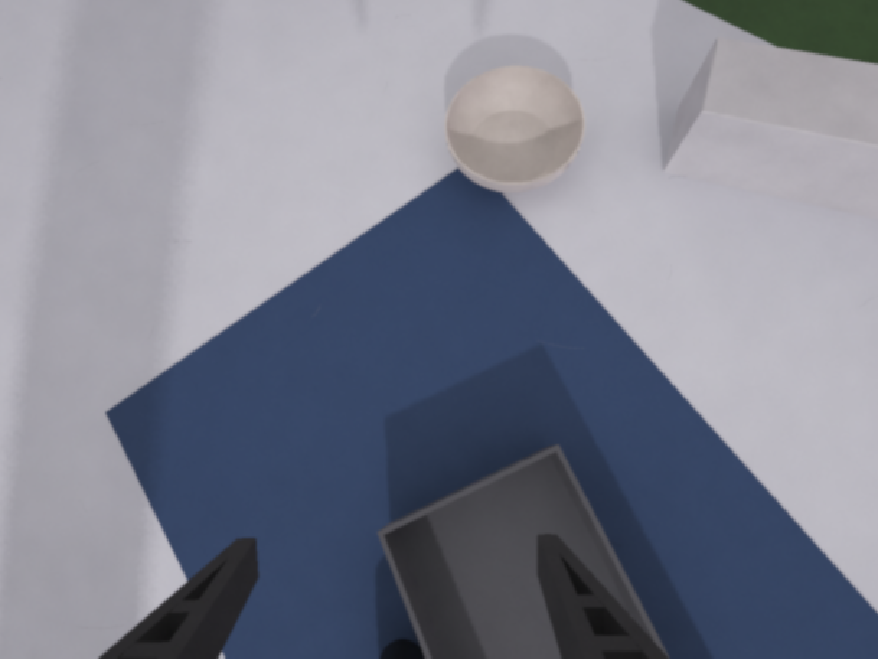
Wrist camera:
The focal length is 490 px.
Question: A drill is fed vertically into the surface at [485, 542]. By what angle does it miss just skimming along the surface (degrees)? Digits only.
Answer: 90

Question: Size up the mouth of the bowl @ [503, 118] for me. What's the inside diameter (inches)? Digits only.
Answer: 3.4

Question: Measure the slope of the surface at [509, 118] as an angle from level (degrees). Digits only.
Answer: 0

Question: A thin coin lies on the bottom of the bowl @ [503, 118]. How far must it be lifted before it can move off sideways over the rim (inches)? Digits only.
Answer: 1.0

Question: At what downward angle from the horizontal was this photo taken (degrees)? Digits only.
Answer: 75

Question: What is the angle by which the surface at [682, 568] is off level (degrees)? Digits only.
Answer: 0

